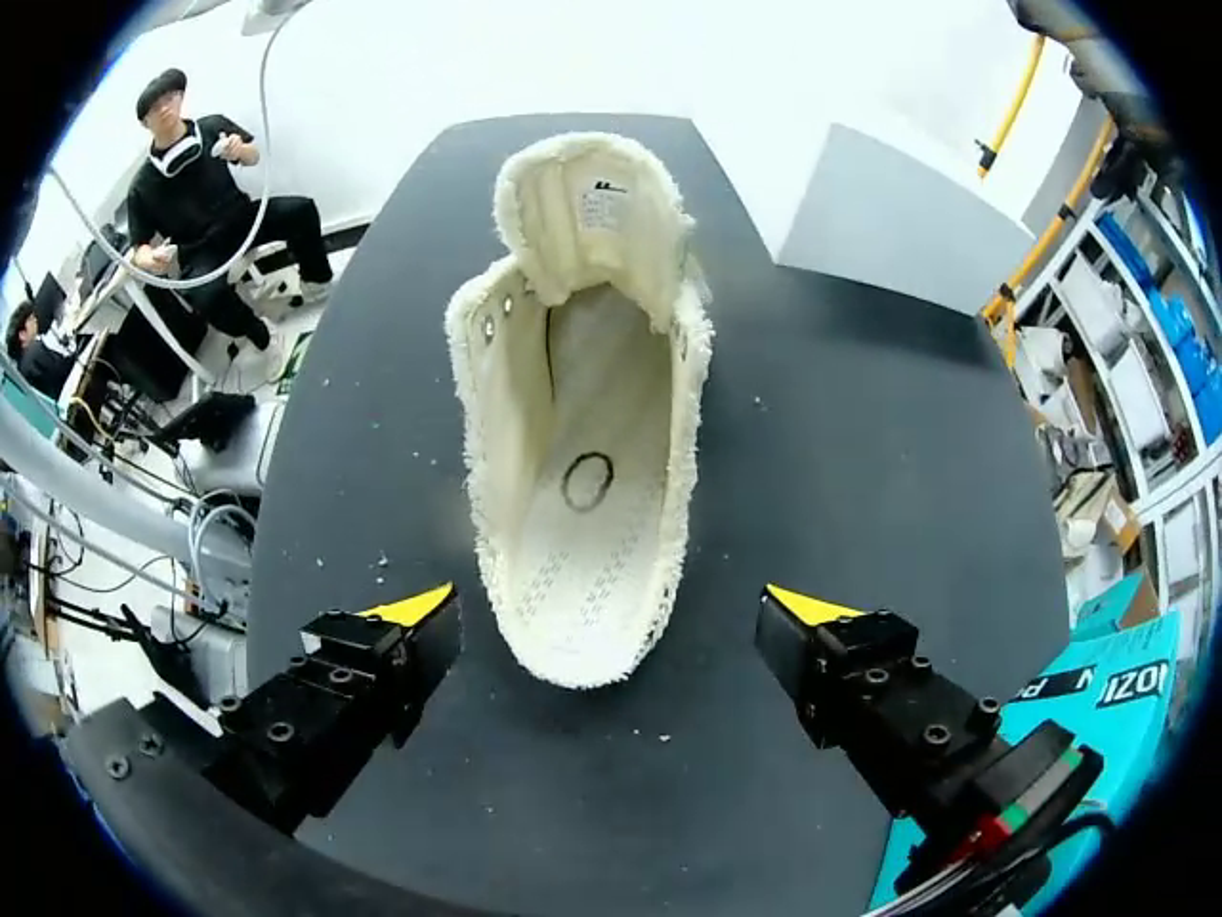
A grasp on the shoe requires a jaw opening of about 3 inches.
